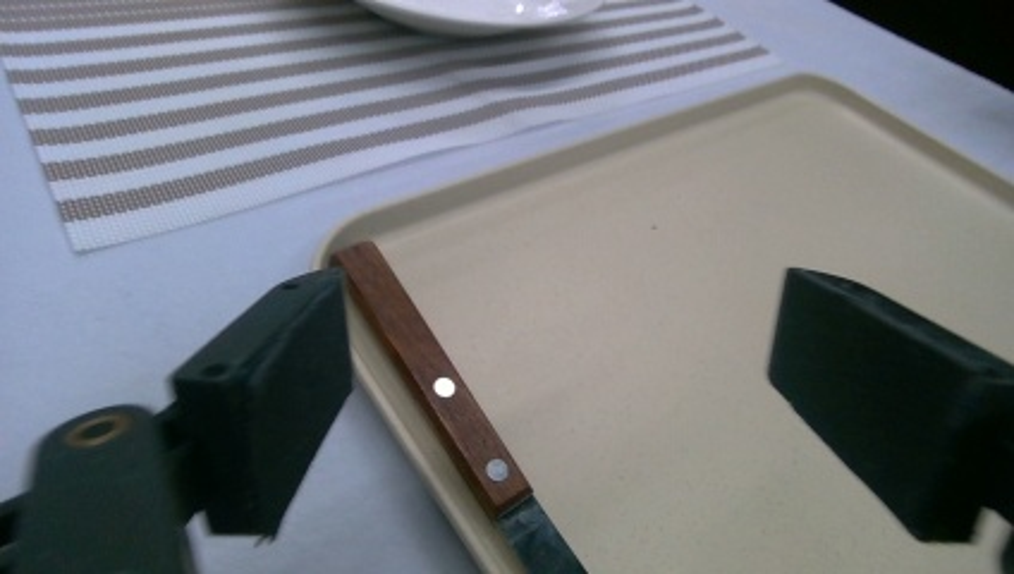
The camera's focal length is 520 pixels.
What are the coordinates, in millimetres, of the brown wooden handle in a camera-centered frame with axes x right, y up, z backward?
(-5, -47, -135)

